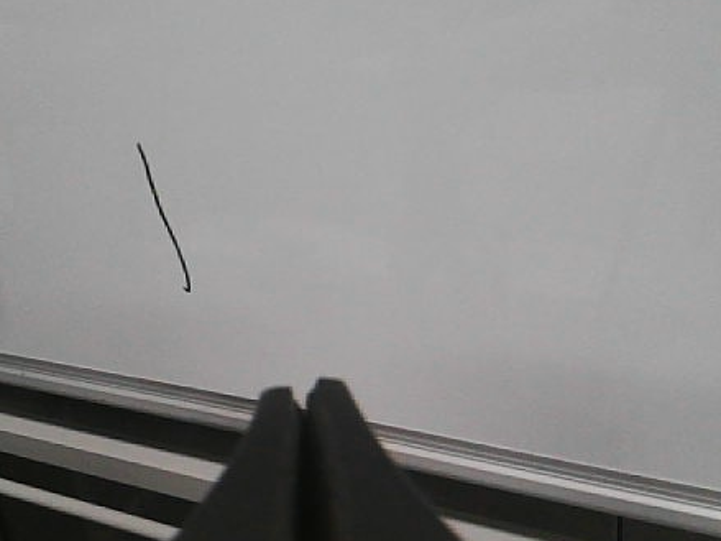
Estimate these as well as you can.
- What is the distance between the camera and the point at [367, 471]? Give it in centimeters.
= 8.8
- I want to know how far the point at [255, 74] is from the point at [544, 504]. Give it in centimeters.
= 22.7
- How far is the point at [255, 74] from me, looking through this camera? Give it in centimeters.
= 32.6
